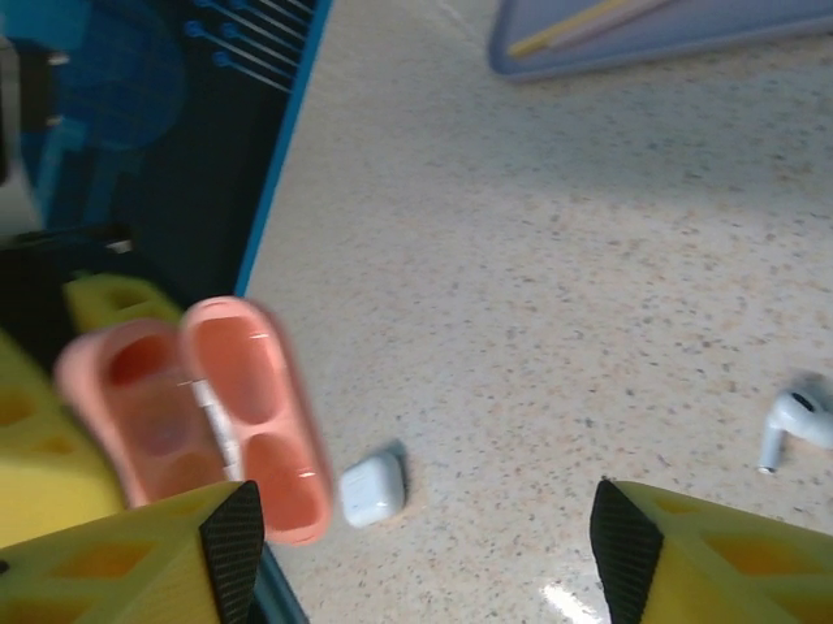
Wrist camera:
### If an object at the centre and the salmon-pink charging case at <128, 376> were listed from left to right, would the salmon-pink charging case at <128, 376> be listed before or after the centre object?
Options: after | before
before

### Which thirds line could the salmon-pink charging case at <128, 376> reach without crossing the centre of the frame: right or left?
Options: right | left
left

